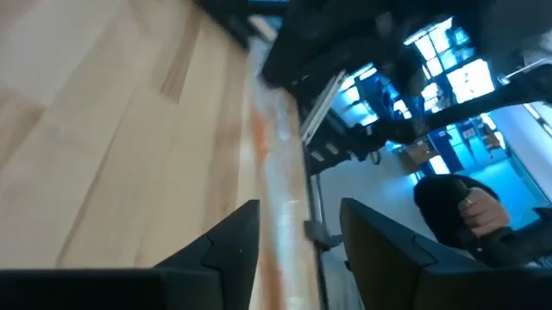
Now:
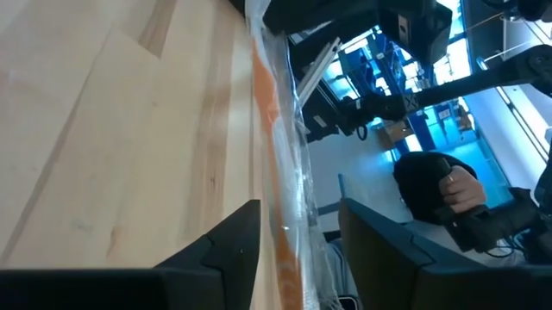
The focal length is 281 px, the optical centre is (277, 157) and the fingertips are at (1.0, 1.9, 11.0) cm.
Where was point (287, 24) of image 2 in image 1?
[282, 77]
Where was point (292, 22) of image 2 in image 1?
[286, 75]
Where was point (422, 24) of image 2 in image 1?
[402, 64]
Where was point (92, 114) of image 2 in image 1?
[121, 156]
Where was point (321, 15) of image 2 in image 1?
[311, 66]
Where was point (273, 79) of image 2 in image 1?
[266, 124]
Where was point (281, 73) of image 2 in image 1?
[272, 119]
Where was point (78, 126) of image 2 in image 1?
[110, 167]
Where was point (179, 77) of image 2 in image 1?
[195, 118]
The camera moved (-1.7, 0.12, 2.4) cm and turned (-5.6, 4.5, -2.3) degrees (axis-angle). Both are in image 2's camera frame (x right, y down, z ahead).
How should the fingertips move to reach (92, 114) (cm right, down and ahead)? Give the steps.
Match in image 1: (121, 156)
Lens distortion: small
Corrected for the turn = (121, 156) rotated by (5.6, -4.5, 2.3) degrees = (90, 121)
Parallax in y = 121 - 114 = 7 px, too small to triangulate
Depth by eye ~ 18.1 cm
Right of the camera ~ -12.1 cm
Down from the camera ~ -2.9 cm
Offset = (right, down, depth) - fingertips = (-12.1, -2.9, 18.1) - (1.0, 1.9, 11.0) = (-13.1, -4.8, 7.1) cm
If I closed now, would that point be between the fingertips? no
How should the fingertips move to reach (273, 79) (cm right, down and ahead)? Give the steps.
Match in image 1: (266, 124)
Lens distortion: small
Corrected for the turn = (266, 124) rotated by (5.6, -4.5, 2.3) degrees = (245, 95)
Parallax in x = 245 - 273 = -28 px
Pixels from centre = 245 - 277 = -32 px
Depth = (focal length * move right - pixels from centre * move ahead) / parallax = (281 * (-1.7) - (-32) * 2.4) / (-28) = (-477.7 - (-76.8)) / (-28) = -400.9 / (-28) = 14.3 cm
Right of the camera = (x - centre x) * depth / focal length = (273 - 277) * 14.3 / 281 = -0.2 cm
Down from the camera = (y - centre y) * depth / focal length = (79 - 157) * 14.3 / 281 = -4.0 cm
Offset = (right, down, depth) - fingertips = (-0.2, -4.0, 14.3) - (1.0, 1.9, 11.0) = (-1.2, -5.9, 3.3) cm
If I closed now, would that point be between the fingertips? no
